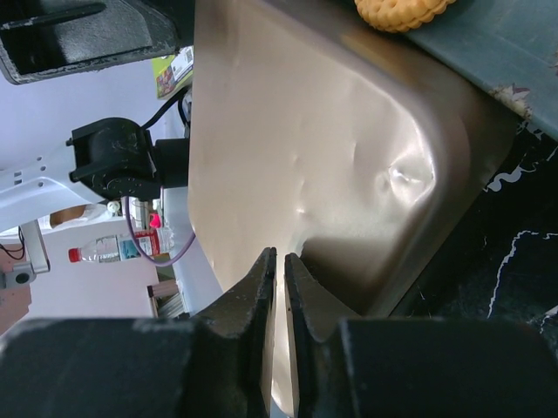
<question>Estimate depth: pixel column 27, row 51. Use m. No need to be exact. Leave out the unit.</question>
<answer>0.16</answer>
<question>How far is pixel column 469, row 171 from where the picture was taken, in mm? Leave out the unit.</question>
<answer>97</answer>
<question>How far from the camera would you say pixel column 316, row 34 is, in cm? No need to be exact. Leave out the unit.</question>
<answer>12</answer>
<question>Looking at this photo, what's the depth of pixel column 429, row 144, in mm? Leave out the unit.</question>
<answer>90</answer>
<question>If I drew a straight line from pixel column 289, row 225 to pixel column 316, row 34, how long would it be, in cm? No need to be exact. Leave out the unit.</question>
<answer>7</answer>
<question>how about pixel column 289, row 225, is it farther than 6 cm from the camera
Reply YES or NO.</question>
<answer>YES.</answer>
